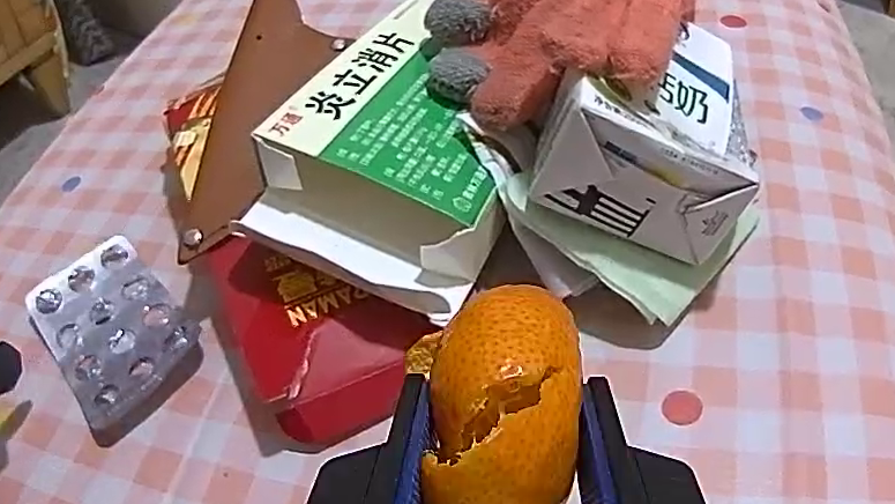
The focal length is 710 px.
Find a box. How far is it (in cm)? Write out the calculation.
Pixel: (658, 168)
Edges: (559, 94), (756, 170)
Apparent size = √((756 - 559)² + (170 - 94)²) = 211 px
Physical size ≈ 6.6 cm
Distance from the camera = focal length · physical size / apparent size = 710 · 6.6 / 211 = 22.2 cm
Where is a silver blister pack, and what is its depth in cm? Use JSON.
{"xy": [113, 330], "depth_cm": 24.7}
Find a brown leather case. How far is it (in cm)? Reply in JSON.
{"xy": [280, 53], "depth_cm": 28.4}
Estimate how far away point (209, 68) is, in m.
0.389
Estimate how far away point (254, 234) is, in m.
0.222
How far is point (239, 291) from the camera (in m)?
0.228
